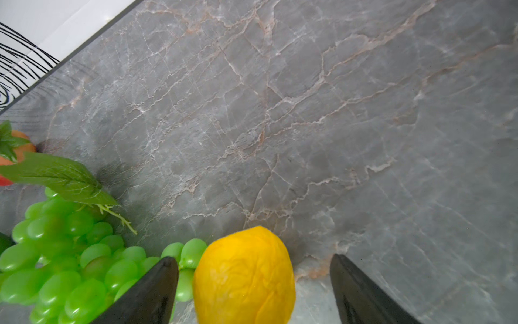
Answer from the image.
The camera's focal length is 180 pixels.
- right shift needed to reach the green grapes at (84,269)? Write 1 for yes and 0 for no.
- 0
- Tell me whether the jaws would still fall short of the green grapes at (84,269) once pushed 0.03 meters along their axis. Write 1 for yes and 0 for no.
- 0
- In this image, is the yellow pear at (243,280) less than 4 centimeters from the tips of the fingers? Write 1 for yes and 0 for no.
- 1
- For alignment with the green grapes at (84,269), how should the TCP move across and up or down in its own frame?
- left: 0.111 meters, down: 0.027 meters
